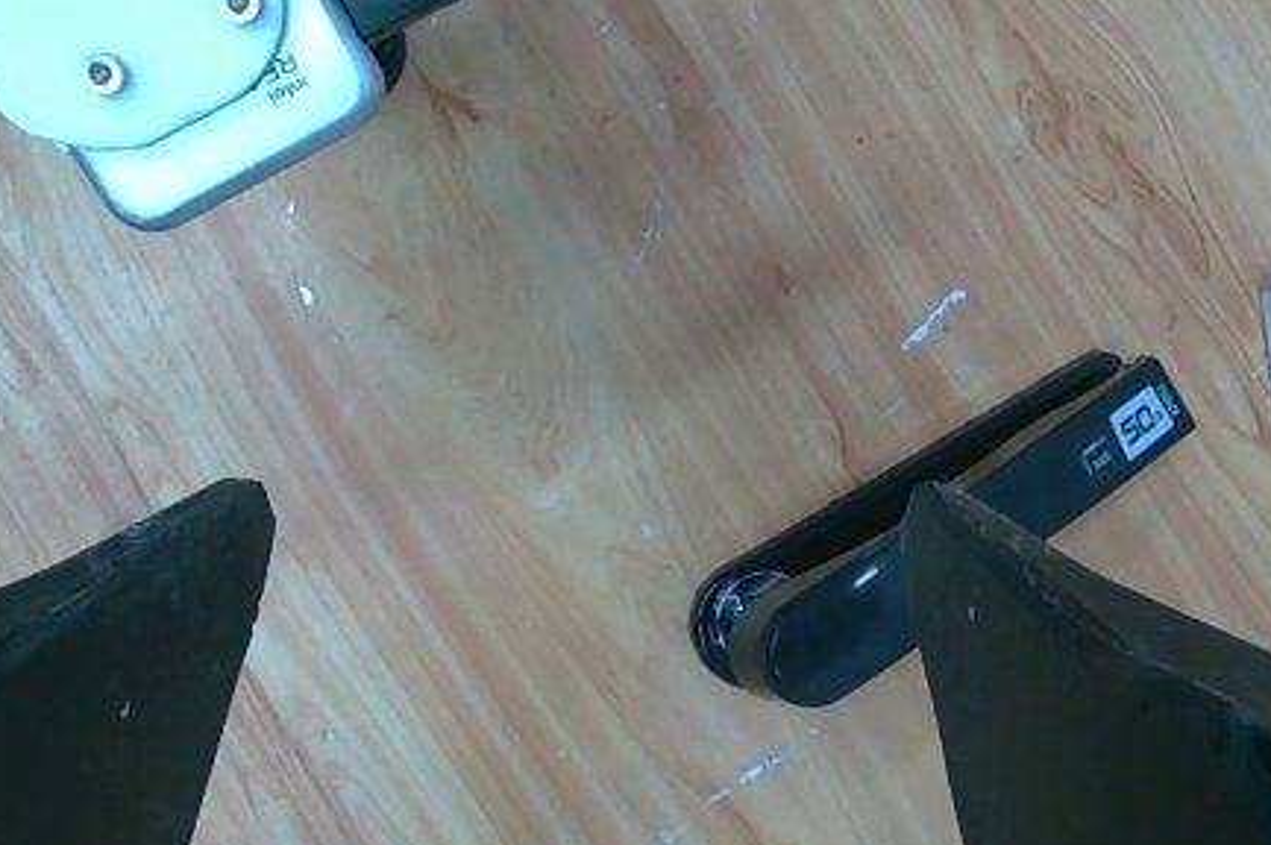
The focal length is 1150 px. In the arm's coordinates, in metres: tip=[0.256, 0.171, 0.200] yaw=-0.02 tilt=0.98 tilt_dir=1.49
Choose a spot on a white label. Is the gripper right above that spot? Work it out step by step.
White label: pixel (1146, 421)
Spot straight below the gripper: (549, 497)
Gap right in the image ≈ 0.162 m
Gap up in the image ≈ 0.021 m
Image right, in the arm's axes = (cos(yaw), sin(yaw)) = (cos(-0.02), sin(-0.02)) = (1.000, -0.020)
Image up, in the arm's axes = (-sin(yaw), cos(yaw)) = (0.020, 1.000)
Move = gap right × image right + gap up × image up = 0.162 × (1.000, -0.020) + 0.021 × (0.020, 1.000) = (0.162, 0.018) m
Target = tip + move = (0.256, 0.171) + (0.162, 0.018) = (0.418, 0.189) m
Distance to move = √(0.162² + 0.018²) = 0.163 m
Lined up (within 0.02 m)? 0.163 ≥ 0.02, so no
